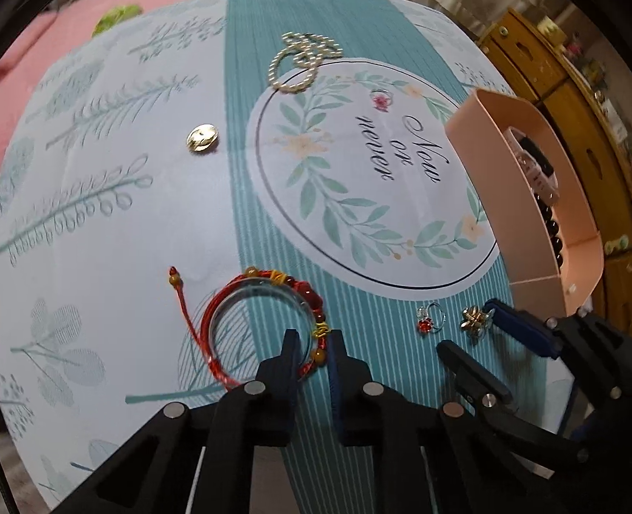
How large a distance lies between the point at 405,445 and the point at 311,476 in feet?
0.330

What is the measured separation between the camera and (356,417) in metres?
0.069

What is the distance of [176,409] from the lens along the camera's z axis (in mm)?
64

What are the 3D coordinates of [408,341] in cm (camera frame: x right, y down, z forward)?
(5.3, 4.7, 13.7)

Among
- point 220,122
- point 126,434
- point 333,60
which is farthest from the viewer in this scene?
point 333,60

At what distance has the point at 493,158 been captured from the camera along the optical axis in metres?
0.142

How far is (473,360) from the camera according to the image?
0.112 meters

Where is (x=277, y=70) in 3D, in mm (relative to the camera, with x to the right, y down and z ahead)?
(-29, -146, 166)

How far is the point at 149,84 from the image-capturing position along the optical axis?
0.488 feet

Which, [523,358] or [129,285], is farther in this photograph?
[523,358]

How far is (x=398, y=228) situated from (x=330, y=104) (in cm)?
10.0

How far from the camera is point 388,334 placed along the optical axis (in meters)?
0.136

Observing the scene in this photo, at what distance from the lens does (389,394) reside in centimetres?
7.4

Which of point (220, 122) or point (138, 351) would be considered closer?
point (138, 351)

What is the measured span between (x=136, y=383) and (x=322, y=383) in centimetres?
10.5

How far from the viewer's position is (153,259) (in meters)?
0.125

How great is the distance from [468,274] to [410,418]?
0.400 ft

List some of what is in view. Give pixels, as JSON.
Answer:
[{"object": "red bracelet", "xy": [262, 323]}]
